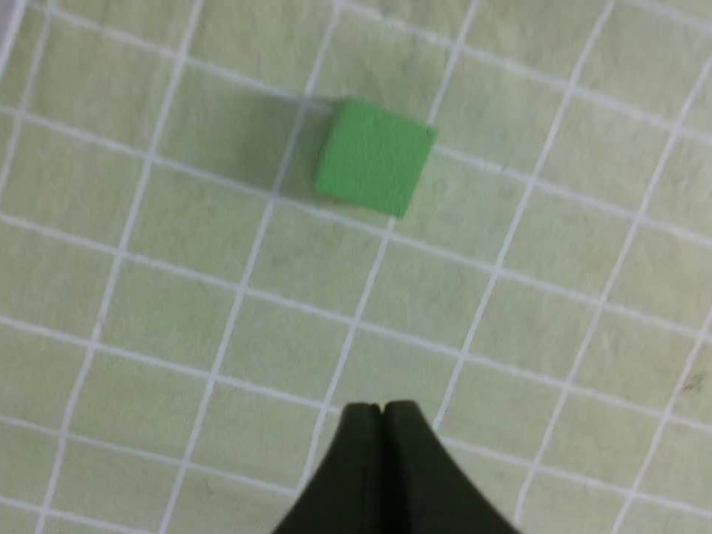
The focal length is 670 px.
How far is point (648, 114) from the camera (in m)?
0.27
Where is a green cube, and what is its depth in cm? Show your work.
Position in the image: (374, 157)
Edge pixels: (326, 141), (419, 176)
Apparent size = √((419 − 326)² + (176 − 141)²) = 99 px
True size ≈ 3.4 cm
Depth = focal length × true size ÷ apparent size = 670 × 3.4 ÷ 99 = 23.0 cm
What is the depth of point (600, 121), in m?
0.27
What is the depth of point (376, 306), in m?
0.27
